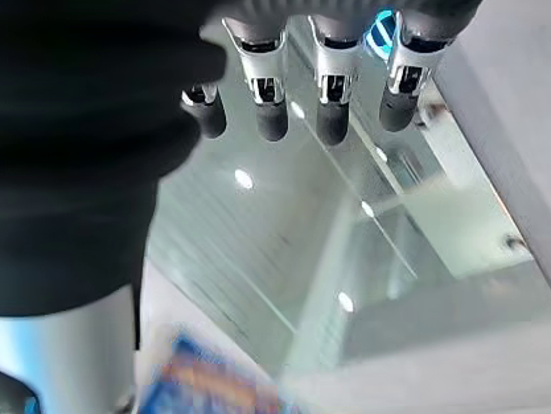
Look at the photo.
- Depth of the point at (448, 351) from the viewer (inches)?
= 29.4
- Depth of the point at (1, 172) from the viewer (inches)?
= 2.3
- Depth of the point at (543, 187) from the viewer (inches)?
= 20.9
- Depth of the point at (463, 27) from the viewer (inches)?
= 4.3
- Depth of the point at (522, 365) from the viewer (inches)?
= 27.5
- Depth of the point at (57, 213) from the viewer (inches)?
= 2.5
